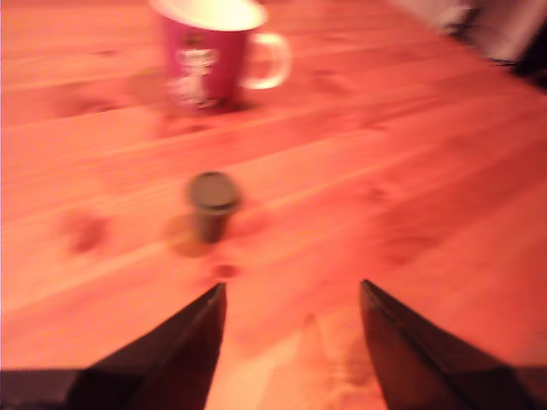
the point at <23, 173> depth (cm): 25.8
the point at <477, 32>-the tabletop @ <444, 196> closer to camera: tabletop @ <444, 196>
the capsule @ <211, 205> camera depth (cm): 22.2
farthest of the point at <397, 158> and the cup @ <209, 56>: point at <397, 158>
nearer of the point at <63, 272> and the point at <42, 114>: point at <63, 272>
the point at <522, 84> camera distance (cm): 58.9
